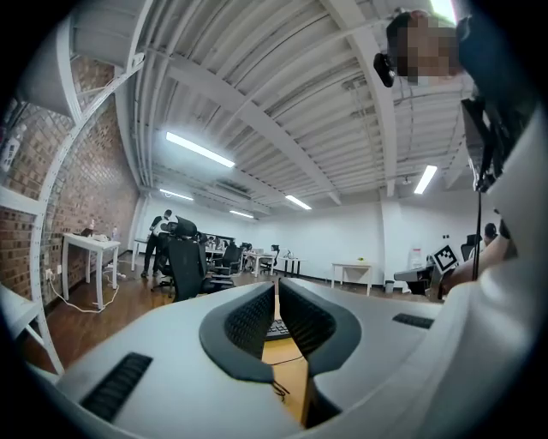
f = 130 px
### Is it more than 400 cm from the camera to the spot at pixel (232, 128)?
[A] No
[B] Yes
A

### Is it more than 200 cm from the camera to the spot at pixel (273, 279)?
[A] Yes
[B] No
A

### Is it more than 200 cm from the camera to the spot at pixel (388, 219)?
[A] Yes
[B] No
A

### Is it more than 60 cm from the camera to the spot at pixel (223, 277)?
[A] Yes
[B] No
A

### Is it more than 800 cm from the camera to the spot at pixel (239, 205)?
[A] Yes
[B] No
B

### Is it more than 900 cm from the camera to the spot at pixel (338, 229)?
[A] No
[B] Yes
A

